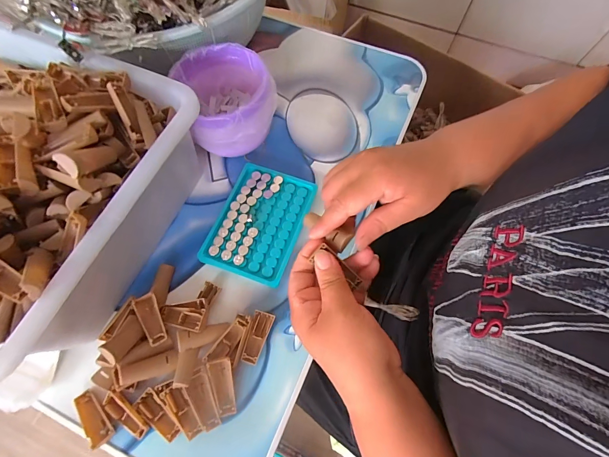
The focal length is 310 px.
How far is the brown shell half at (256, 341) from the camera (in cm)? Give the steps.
Endpoints: (266, 312), (245, 362)
Physical span ≈ 5.5 cm
Span in pixels = √((266 - 245)² + (362 - 312)²) = 54 px
Depth = focal length × physical span / span in pixels = 310 × 5.5 / 54 = 31.6 cm
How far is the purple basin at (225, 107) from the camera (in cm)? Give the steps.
Endpoints: (206, 46), (248, 153)
Physical span ≈ 13.6 cm
Span in pixels = √((248 - 206)² + (153 - 46)²) = 115 px
Depth = focal length × physical span / span in pixels = 310 × 13.6 / 115 = 36.7 cm
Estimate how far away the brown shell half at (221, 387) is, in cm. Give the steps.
Endpoints: (217, 359), (227, 416)
Physical span ≈ 5.4 cm
Span in pixels = √((227 - 217)² + (416 - 359)²) = 58 px
Depth = focal length × physical span / span in pixels = 310 × 5.4 / 58 = 28.9 cm
